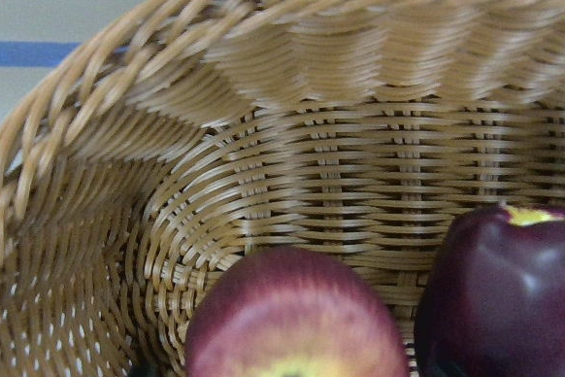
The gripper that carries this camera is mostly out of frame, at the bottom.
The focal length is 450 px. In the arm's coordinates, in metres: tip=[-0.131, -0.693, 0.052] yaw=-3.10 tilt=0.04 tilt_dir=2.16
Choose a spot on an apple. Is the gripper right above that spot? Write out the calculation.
Apple: at (296, 358)
Going straight down, the gripper lands at: (289, 372)
Offset right in the picture ≈ 0.000 m
Offset up in the picture ≈ 0.021 m
Picture right, in the arm's axes = (cos(yaw), sin(yaw)) = (cos(-3.10), sin(-3.10)) = (-0.999, -0.042)
Picture up, in the arm's axes = (-sin(yaw), cos(yaw)) = (0.042, -0.999)
Move = offset right * picture right + offset up * picture up = 0.000 * (-0.999, -0.042) + 0.021 * (0.042, -0.999) = (0.001, -0.021) m
Goal = tip + move = (-0.131, -0.693) + (0.001, -0.021) = (-0.130, -0.714) m
Length of the move = sqrt(0.001^2 + (-0.021)^2) = 0.021 m
Lined up (within 0.02 m)? 0.021 >= 0.02, so no
